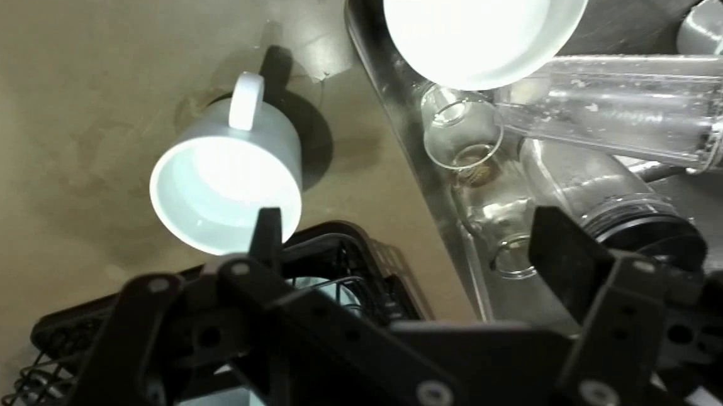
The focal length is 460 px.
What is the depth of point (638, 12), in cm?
45.5
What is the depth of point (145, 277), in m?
0.11
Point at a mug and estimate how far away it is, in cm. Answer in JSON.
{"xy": [226, 174], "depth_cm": 27.9}
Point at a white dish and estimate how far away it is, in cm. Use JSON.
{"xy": [484, 10], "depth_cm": 37.8}
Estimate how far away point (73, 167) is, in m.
0.35
